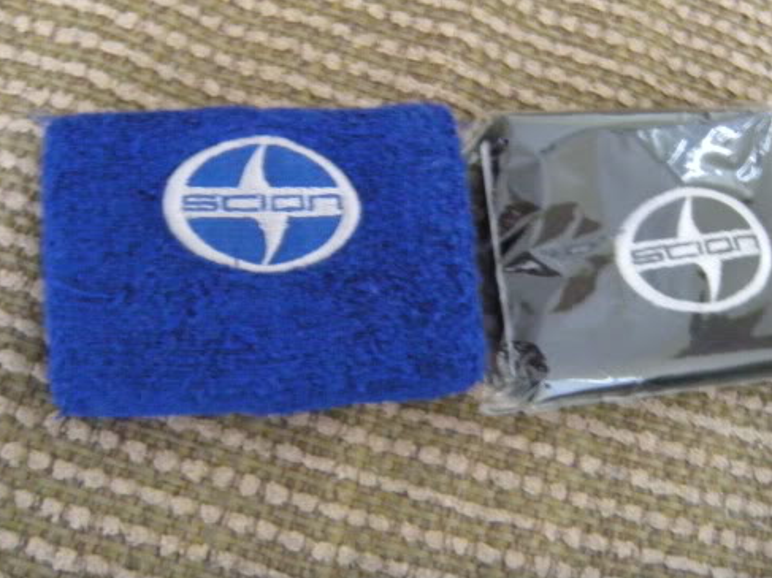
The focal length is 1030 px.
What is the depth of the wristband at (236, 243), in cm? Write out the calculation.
Endpoints: (41, 265), (478, 268)
True span: about 10.4 cm
Span in the image = sqrt((478 - 41)^2 + (268 - 265)^2) = 437 px
Depth = focal length * true span / span in the image = 1030 * 10.4 / 437 = 24.5 cm
